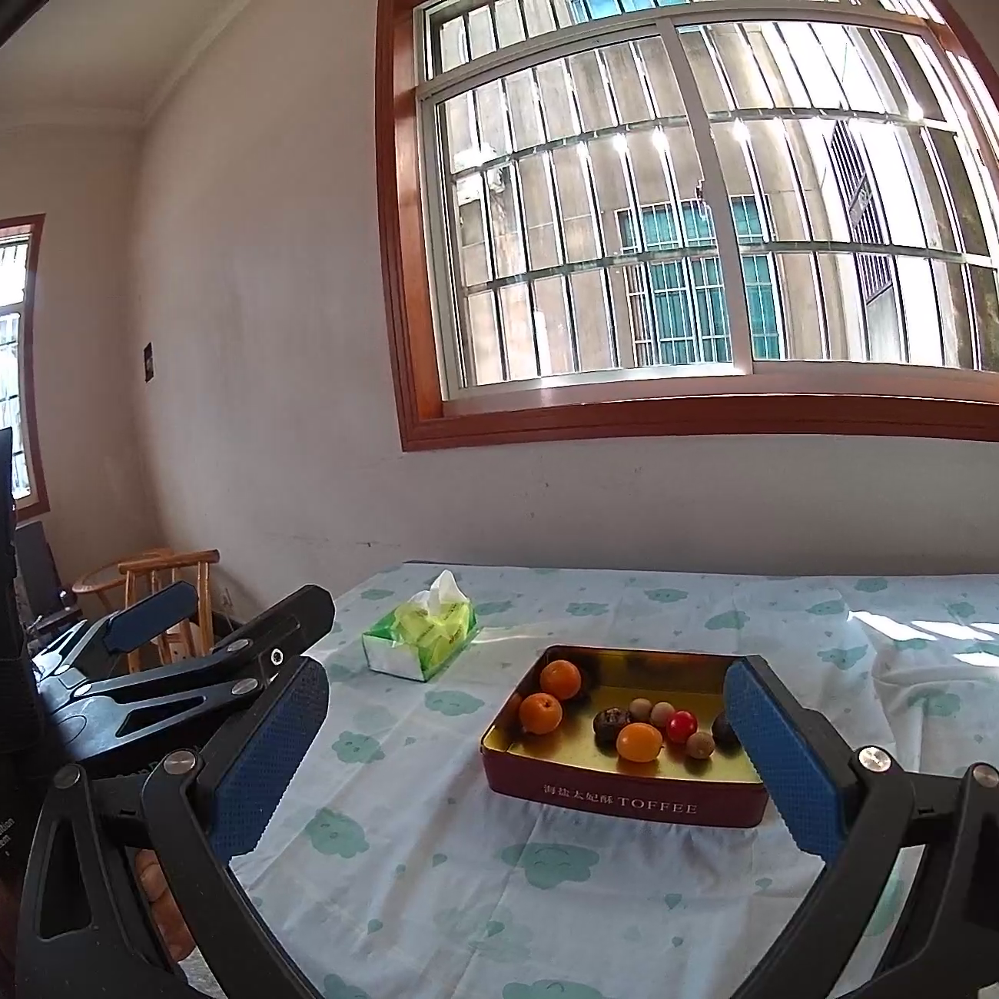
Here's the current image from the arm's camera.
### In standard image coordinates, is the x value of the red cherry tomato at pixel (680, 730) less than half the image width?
no

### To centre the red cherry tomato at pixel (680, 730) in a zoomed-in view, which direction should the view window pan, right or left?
right

